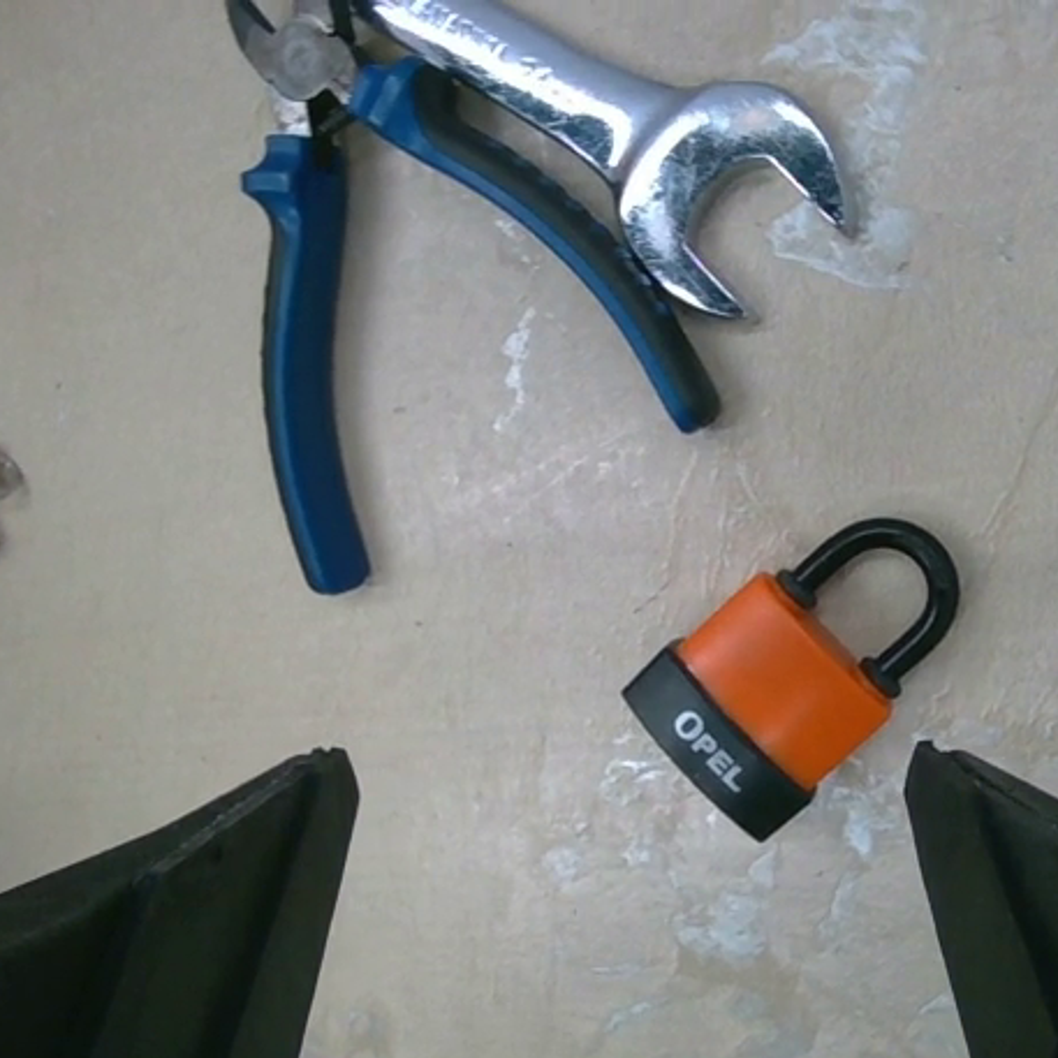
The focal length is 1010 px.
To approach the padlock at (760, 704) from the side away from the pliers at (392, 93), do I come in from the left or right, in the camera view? right
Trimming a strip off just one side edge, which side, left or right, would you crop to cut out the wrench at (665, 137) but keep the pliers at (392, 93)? right
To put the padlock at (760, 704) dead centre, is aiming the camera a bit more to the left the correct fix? no
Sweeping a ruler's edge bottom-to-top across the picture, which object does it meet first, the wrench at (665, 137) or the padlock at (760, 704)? the padlock
